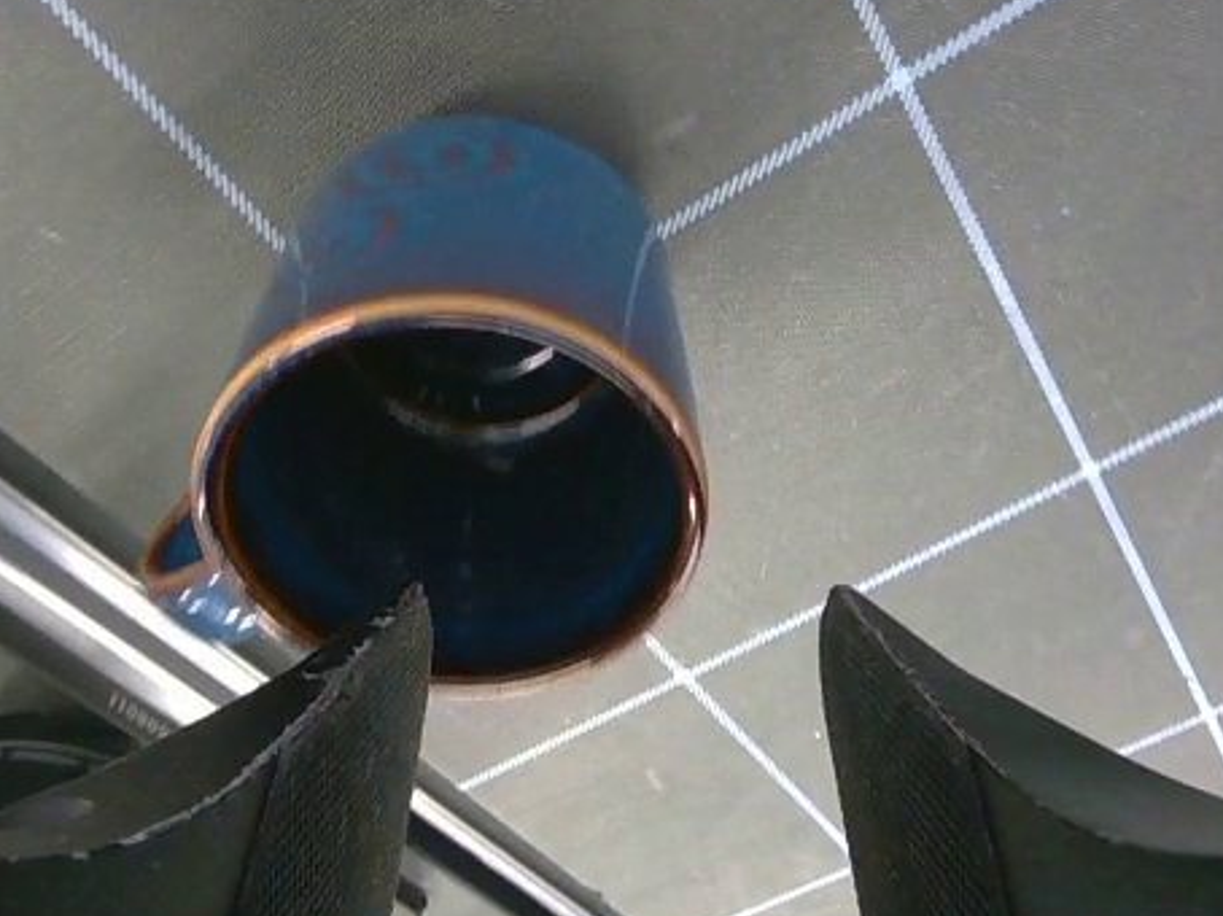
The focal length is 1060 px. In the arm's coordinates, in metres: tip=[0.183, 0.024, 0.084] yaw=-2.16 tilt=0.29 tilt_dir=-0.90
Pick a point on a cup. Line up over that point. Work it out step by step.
Cup: pixel (456, 410)
Where the gripper would land: (621, 599)
Offset right in the image ≈ -0.026 m
Offset up in the image ≈ 0.001 m
Image right, in the arm's axes = (cos(yaw), sin(yaw)) = (cos(-2.16), sin(-2.16)) = (-0.556, -0.831)
Image up, in the arm's axes = (-sin(yaw), cos(yaw)) = (0.831, -0.556)
Move = offset right · image right + offset up · image up = -0.026 · (-0.556, -0.831) + 0.001 · (0.831, -0.556) = (0.015, 0.021) m
New position = tip + move = (0.183, 0.024) + (0.015, 0.021) = (0.198, 0.045) m
Distance to move = √(0.015² + 0.021²) = 0.026 m
Lined up before moving (within 0.02 m)? 0.026 ≥ 0.02, so no
